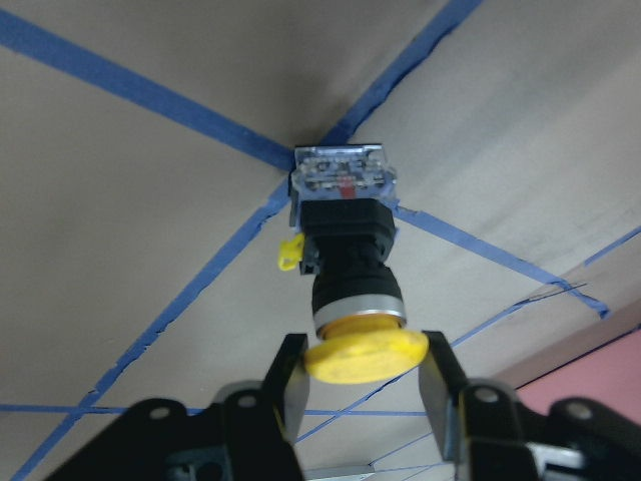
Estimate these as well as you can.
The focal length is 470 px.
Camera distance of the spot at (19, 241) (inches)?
7.0 in from the camera.
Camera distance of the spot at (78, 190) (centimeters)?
16.7 cm from the camera.
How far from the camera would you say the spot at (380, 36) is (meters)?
It's about 0.150 m away.
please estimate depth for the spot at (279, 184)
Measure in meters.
The spot at (279, 184) sits about 0.191 m away.
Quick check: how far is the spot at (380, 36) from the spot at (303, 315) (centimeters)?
Around 17.7 cm.
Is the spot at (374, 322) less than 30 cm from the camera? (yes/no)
Yes
